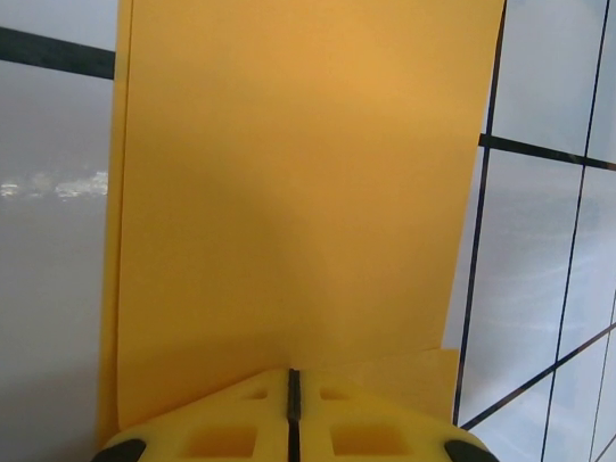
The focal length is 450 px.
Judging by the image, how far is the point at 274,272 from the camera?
89mm

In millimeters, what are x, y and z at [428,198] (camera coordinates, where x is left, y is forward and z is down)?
(-33, 124, -9)

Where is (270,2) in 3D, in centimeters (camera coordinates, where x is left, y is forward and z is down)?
(0.7, 8.0, -4.1)

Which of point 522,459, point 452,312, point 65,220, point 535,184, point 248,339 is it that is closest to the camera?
point 65,220

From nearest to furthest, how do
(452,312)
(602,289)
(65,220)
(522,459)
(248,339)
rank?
(65,220)
(248,339)
(452,312)
(522,459)
(602,289)

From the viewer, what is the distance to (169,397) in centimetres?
7.7

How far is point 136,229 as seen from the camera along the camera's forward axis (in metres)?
0.068

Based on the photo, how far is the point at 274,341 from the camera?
9.2 cm

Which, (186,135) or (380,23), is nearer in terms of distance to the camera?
(186,135)

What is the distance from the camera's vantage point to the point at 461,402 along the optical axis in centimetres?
15.9

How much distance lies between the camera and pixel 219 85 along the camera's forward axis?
0.075m

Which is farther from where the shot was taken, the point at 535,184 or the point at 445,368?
the point at 535,184

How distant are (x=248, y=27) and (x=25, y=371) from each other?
6.5 cm

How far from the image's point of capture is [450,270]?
5.41 inches

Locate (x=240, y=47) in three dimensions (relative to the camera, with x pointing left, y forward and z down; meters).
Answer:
(0.012, 0.077, -0.032)

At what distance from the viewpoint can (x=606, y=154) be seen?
0.236 metres

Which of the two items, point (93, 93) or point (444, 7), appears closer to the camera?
point (93, 93)

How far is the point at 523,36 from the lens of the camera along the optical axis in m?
0.152

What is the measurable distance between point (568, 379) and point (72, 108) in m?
0.271

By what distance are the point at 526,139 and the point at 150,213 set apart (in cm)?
14.4

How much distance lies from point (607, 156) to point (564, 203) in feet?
0.204

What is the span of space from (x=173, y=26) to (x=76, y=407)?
60 mm
